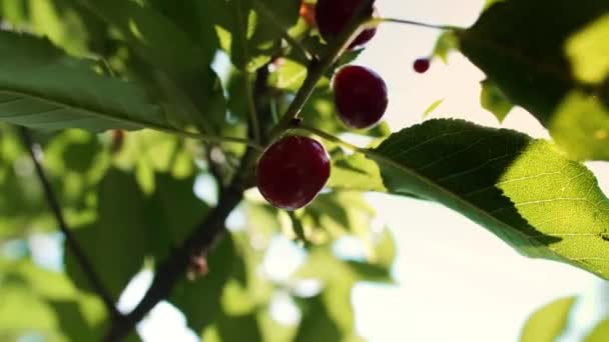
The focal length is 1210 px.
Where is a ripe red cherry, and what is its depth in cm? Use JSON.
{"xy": [292, 172], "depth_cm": 31.9}
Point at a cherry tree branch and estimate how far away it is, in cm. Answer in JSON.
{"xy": [65, 227], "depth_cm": 41.9}
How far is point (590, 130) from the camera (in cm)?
27.1
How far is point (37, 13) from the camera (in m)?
0.50
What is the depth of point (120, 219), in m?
0.46
